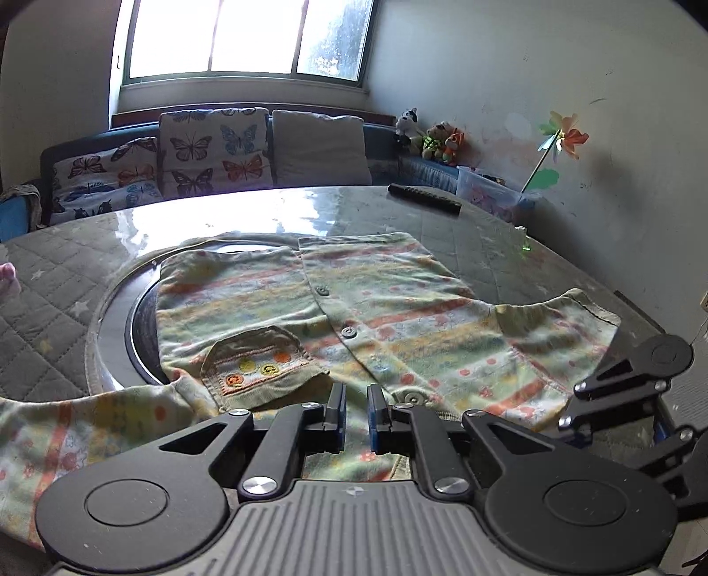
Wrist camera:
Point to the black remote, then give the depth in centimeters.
(424, 199), 66.7 centimetres
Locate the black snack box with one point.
Not in this picture.
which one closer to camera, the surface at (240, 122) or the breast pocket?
breast pocket
